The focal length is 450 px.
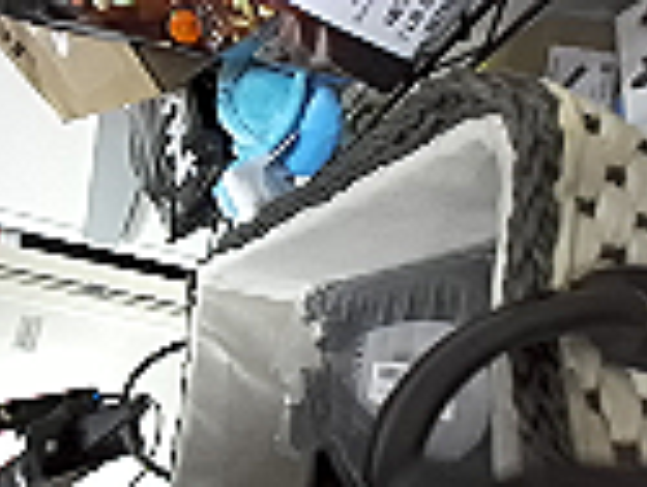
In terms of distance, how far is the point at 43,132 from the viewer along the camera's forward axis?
0.932 metres

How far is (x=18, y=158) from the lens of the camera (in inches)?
40.57

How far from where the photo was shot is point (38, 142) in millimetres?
969

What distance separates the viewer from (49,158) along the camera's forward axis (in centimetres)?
102.3
